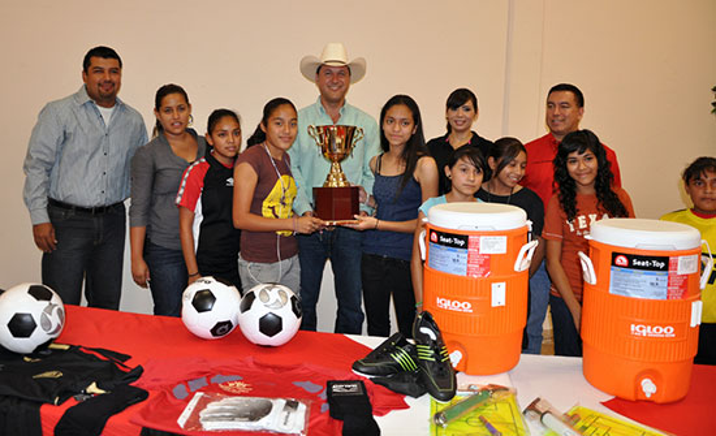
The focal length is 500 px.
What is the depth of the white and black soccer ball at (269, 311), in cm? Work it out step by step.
Edges: (238, 316), (301, 316)
True span parallel to the image plane ≈ 24.2 cm
Span in the image = 301 − 238 = 63 px
Distance from the camera = focal length × true span ÷ span in the image = 500 × 24.2 ÷ 63 = 192.1 cm
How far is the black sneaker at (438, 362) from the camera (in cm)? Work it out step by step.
Edges: (417, 315), (448, 401)
True span parallel to the image plane ≈ 29.5 cm
Span in the image = √((448 − 417)² + (401 − 315)²) = 91 px
Distance from the camera = focal length × true span ÷ span in the image = 500 × 29.5 ÷ 91 = 162.1 cm
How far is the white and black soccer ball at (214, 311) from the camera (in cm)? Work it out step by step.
Edges: (211, 277), (211, 339)
True span parallel to the image plane ≈ 24.5 cm
Span in the image = 339 − 277 = 62 px
Distance from the camera = focal length × true span ÷ span in the image = 500 × 24.5 ÷ 62 = 197.6 cm
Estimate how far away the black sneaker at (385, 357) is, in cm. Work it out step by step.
Edges: (351, 365), (416, 355)
True span parallel to the image plane ≈ 22.5 cm
Span in the image = √((416 − 351)² + (365 − 355)²) = 66 px
Distance from the camera = focal length × true span ÷ span in the image = 500 × 22.5 ÷ 66 = 170.5 cm
